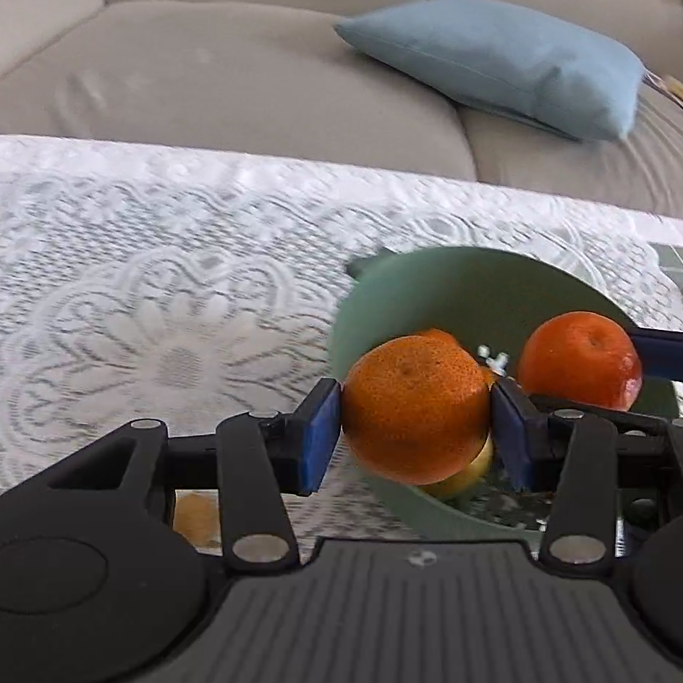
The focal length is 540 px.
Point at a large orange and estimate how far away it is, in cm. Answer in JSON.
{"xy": [416, 399], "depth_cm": 13.7}
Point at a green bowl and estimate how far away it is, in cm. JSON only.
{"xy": [488, 297], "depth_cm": 35.8}
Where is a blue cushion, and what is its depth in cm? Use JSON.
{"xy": [504, 58], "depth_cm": 71.2}
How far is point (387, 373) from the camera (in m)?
0.14
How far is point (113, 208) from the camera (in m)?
0.42
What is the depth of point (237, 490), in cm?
7.4
